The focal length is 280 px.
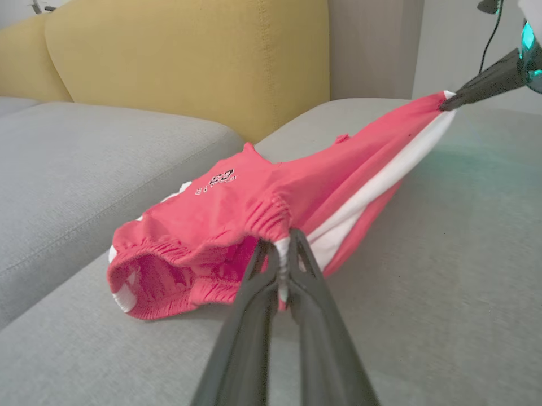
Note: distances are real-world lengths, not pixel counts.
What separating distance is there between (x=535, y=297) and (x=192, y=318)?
250 mm

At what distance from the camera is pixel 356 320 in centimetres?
18.1

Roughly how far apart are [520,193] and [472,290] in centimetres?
15.7

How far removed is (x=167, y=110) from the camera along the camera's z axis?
87.5 centimetres

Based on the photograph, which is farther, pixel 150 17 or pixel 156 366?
pixel 150 17

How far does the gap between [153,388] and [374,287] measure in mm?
163

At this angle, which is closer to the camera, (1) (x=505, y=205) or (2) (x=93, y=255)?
(1) (x=505, y=205)

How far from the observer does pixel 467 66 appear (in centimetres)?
83.8

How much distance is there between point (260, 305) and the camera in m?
0.073

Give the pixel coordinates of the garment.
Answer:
[235, 208]

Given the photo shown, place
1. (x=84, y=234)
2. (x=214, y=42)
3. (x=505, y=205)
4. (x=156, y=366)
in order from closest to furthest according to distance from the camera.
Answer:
(x=156, y=366) → (x=505, y=205) → (x=84, y=234) → (x=214, y=42)

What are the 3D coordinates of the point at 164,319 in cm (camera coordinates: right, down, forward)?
(-8.1, 8.9, 20.8)

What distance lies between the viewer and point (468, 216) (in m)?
0.248

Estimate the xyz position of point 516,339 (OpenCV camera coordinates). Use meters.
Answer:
(0.157, 0.087, 0.160)

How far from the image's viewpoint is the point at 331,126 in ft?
1.560

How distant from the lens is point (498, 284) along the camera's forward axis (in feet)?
0.626

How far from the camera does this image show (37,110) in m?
1.042

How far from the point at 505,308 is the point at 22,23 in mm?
1850
